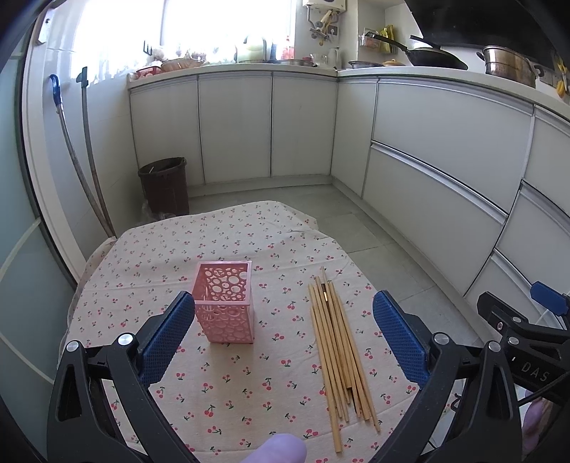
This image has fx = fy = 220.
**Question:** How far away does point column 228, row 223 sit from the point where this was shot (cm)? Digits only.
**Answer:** 54.1

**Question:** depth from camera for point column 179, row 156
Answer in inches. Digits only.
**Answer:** 42.3

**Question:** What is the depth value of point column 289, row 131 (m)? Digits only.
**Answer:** 1.174

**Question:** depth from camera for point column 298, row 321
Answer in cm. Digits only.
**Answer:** 32.2

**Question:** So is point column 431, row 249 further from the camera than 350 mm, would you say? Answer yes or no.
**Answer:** yes

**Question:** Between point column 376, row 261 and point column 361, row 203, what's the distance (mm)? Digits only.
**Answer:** 438

